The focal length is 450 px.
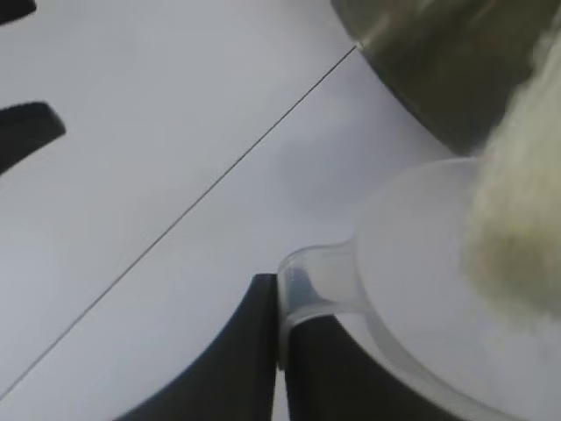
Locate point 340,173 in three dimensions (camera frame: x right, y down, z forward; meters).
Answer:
(0.058, -0.027, 0.478)

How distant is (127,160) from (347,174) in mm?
246

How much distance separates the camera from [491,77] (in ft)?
0.74

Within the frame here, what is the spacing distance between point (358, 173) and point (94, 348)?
33.1cm

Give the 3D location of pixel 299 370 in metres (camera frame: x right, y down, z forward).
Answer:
(0.002, 0.030, 0.079)

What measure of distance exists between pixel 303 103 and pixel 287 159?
2.61 inches

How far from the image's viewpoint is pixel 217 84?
51.8cm

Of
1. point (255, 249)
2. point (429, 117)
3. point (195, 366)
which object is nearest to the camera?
point (195, 366)

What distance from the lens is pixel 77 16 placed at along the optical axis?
559mm

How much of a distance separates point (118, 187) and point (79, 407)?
0.23 metres

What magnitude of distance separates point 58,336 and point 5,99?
287mm

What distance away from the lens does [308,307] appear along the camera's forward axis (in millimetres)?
99

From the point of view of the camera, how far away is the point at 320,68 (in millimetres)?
511

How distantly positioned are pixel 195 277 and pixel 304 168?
0.529 feet

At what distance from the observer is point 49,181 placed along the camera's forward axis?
1.701ft

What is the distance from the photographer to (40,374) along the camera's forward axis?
479mm

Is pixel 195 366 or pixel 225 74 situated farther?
pixel 225 74

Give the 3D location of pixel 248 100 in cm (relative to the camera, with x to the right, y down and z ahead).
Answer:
(-4.2, -11.1, 51.0)

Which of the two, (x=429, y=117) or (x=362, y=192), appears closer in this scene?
(x=429, y=117)

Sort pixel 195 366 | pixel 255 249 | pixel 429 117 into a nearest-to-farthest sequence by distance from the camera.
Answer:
pixel 195 366, pixel 429 117, pixel 255 249

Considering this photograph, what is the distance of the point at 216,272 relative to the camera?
470 mm

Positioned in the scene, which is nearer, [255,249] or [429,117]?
[429,117]

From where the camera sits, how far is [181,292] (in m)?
0.47
